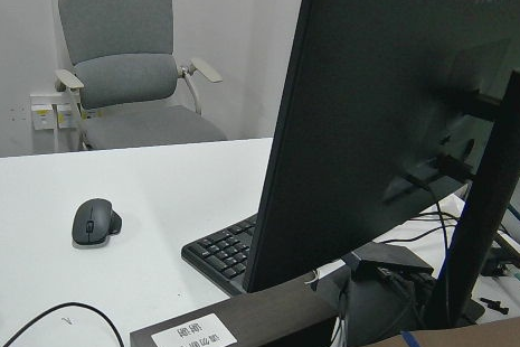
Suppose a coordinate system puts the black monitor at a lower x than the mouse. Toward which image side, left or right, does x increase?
left
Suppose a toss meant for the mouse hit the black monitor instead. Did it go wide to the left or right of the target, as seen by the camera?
right
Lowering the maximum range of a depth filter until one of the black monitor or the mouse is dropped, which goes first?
the mouse
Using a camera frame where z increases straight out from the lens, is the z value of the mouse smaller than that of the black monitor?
no
